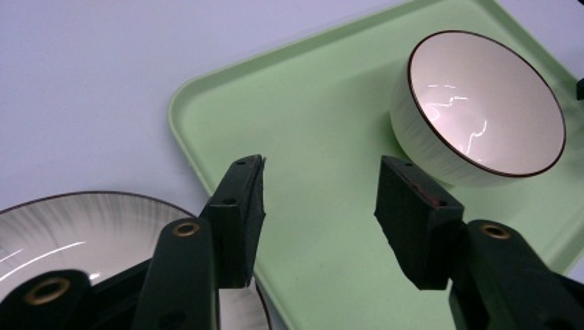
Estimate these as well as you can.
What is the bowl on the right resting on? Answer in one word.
Tray
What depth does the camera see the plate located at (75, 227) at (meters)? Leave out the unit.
0.190
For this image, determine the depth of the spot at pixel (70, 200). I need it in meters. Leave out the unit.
0.188
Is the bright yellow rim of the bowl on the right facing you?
The rim is dark brown, not yellow.
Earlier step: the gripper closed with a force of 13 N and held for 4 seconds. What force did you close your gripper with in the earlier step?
13 N
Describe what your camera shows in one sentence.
Two black gripper fingers are open above a light green tray holding a pale bowl with a dark rim, with a whitish round dish at the lower left on a pale surface.
